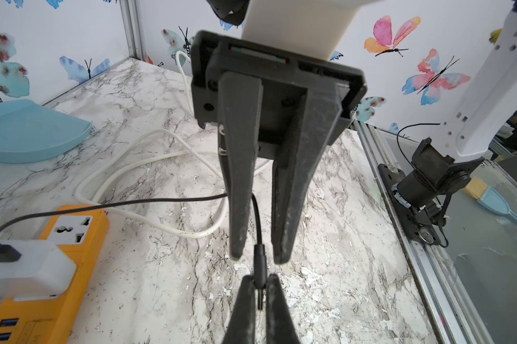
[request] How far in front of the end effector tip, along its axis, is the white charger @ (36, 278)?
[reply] Approx. 45 millimeters.
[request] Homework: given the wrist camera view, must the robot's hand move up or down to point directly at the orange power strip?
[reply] Down.
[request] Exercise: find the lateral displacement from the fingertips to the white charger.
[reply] 178 millimeters to the left.
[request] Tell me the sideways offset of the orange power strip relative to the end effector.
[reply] 194 millimeters to the left.
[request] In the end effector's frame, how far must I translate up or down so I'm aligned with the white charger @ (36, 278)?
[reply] 58 millimeters down.
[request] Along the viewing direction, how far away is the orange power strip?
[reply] Approx. 177 millimeters.
